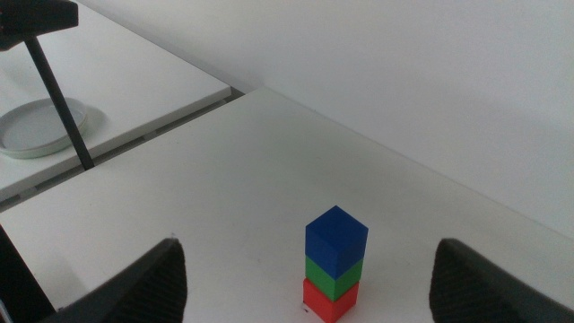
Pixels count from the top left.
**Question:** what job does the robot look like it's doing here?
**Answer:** stacking coloured blocks

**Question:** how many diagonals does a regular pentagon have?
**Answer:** a regular pentagon has five diagonals.

**Question:** How do the green cube @ (334, 288) and the round white dish @ (40, 126) compare, which is closer to the camera?
**Answer:** The green cube.

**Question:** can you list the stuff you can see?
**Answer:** coloured blocks, pale round dish, dark rods, white surfaces, gripper fingers

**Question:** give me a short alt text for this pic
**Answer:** gripper view of a small tower on a pale surface

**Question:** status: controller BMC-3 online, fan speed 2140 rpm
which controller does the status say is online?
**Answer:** BMC-3

